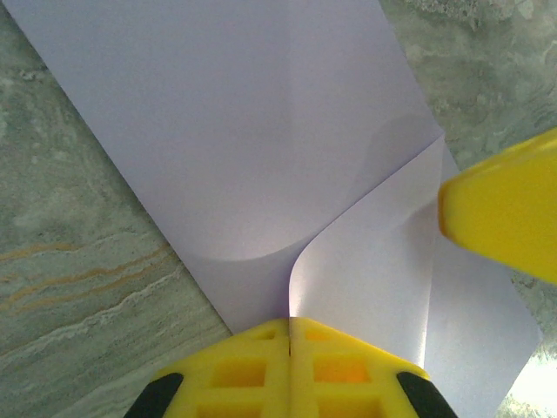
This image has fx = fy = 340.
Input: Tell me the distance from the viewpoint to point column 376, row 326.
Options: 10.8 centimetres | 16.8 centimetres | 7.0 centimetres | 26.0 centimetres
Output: 10.8 centimetres
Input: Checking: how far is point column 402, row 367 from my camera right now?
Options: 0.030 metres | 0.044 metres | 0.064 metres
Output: 0.064 metres
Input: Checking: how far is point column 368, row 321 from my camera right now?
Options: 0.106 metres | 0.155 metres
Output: 0.106 metres
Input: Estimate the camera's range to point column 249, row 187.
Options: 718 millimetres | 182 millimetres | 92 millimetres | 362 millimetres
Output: 92 millimetres
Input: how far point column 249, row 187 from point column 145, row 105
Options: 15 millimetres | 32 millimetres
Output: 32 millimetres
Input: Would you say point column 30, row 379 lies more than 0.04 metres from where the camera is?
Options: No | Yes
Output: Yes
